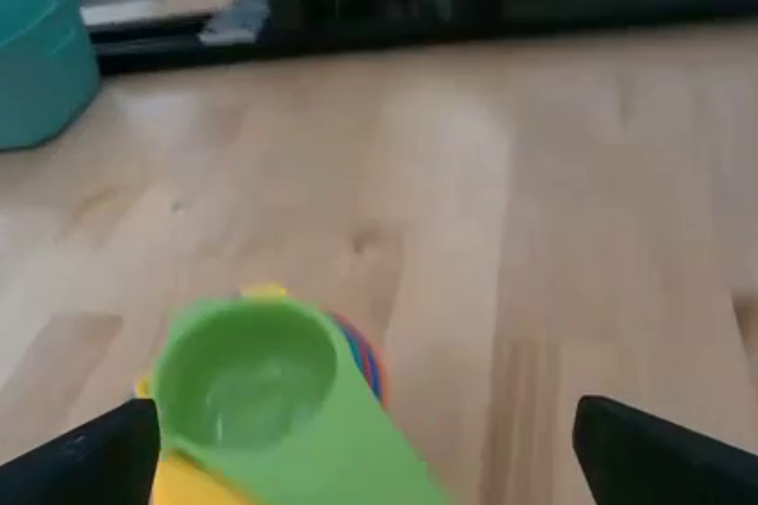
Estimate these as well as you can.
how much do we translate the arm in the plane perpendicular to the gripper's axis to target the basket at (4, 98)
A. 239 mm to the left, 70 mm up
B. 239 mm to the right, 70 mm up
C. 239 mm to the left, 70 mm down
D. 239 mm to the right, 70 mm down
A.
